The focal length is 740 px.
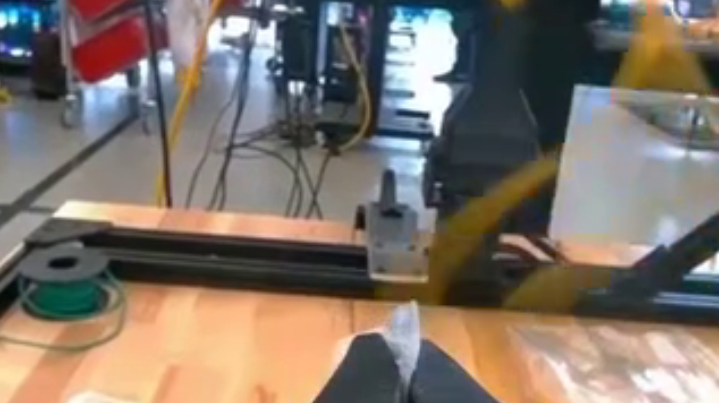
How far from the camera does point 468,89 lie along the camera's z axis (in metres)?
0.577

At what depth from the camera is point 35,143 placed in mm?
3625

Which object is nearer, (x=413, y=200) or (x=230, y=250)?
(x=230, y=250)

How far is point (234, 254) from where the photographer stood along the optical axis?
2.170 feet

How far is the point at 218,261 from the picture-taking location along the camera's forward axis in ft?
2.092

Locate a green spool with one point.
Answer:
(66, 288)

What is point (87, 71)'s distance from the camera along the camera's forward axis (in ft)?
12.399

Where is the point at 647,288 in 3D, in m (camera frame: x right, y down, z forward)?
(0.245, 0.075, 0.634)

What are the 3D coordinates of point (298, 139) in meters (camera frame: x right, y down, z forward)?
(-0.297, -0.293, 3.512)

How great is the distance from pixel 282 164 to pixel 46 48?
176.3 cm

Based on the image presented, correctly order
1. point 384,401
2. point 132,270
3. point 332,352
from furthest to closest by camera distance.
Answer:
point 132,270 → point 332,352 → point 384,401

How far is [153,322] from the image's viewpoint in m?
0.554

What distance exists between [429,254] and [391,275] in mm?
40

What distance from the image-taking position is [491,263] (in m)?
0.639

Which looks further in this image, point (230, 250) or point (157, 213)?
point (157, 213)

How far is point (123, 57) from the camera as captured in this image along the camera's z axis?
3.770 m

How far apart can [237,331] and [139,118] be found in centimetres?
387.7

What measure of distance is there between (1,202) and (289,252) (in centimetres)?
254.5
